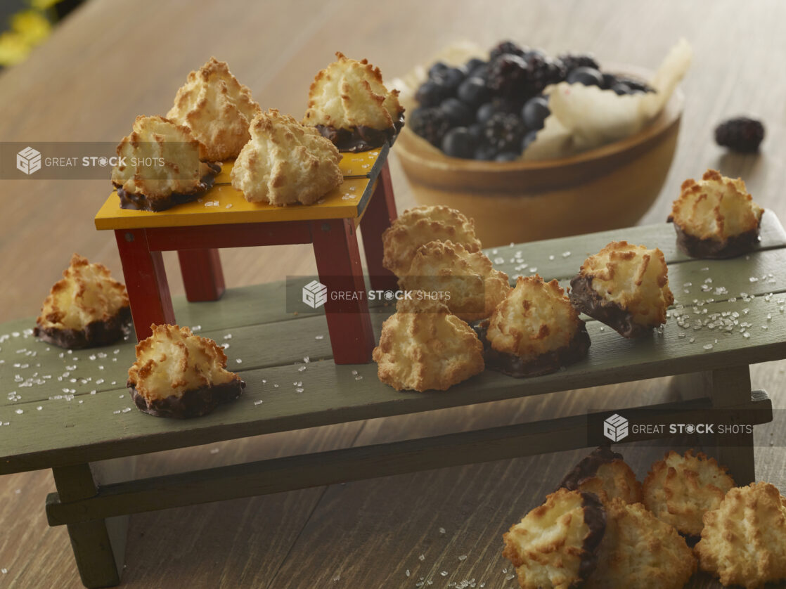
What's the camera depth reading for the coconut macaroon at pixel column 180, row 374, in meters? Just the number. 0.585
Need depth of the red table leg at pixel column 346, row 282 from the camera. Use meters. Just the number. 0.594
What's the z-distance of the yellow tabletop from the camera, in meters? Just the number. 0.579
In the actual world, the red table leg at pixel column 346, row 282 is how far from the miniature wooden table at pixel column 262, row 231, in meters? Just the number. 0.038
